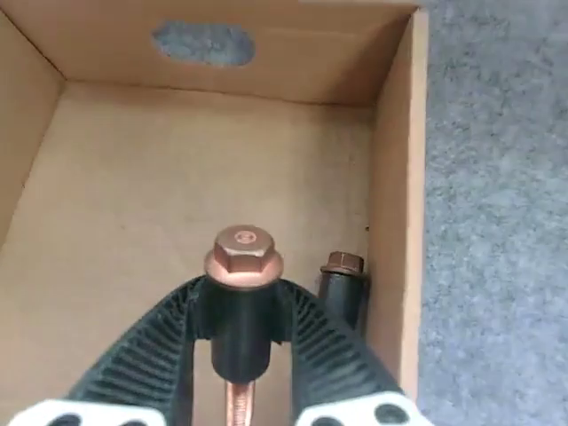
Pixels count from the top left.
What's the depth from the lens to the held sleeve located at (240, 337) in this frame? About 11.2 centimeters
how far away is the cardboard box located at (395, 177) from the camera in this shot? About 14.1 centimeters
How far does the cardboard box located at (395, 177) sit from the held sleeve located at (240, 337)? About 7.5 centimeters
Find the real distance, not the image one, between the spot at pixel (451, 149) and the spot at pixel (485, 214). About 3.5 centimeters
